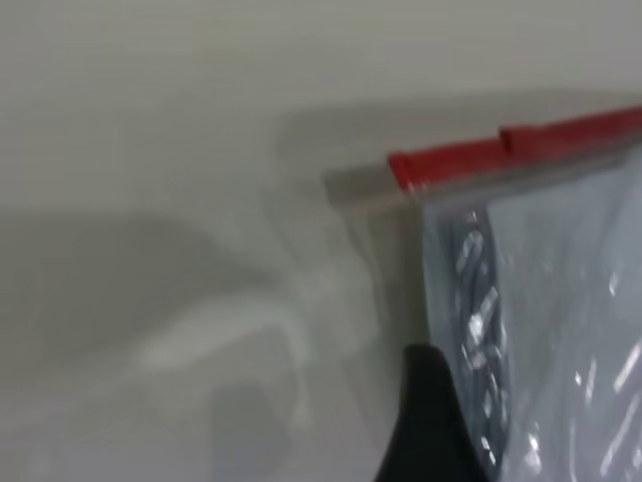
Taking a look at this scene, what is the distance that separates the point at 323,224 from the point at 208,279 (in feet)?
0.10

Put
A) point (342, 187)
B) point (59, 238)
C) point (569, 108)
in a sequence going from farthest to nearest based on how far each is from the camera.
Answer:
1. point (569, 108)
2. point (342, 187)
3. point (59, 238)

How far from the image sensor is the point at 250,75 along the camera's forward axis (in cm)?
14.2

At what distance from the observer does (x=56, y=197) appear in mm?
121

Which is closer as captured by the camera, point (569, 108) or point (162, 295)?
point (162, 295)

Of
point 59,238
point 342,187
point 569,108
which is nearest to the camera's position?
point 59,238

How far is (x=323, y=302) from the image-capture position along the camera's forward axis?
14.6 cm

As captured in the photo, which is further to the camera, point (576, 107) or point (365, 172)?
point (576, 107)

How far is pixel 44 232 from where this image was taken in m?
0.12

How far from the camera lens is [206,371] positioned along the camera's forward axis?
131 mm

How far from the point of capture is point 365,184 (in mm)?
154

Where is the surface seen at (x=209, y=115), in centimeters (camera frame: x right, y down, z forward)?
(-2.6, -2.9, 13.7)

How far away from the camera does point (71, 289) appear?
0.12 m

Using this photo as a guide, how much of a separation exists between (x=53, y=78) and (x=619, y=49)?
172 mm

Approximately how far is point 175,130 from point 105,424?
0.06 metres

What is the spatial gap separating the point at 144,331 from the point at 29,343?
2.1 cm

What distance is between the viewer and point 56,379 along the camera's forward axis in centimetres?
11.8

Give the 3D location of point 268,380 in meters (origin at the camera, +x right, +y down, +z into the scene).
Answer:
(-0.013, 0.030, 0.138)

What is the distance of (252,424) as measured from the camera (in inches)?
5.31

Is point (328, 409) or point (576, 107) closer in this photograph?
point (328, 409)

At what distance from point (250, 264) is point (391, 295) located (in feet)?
0.13

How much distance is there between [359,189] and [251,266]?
3.5 cm

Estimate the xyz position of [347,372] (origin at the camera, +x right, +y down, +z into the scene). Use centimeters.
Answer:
(0.5, 3.0, 14.7)
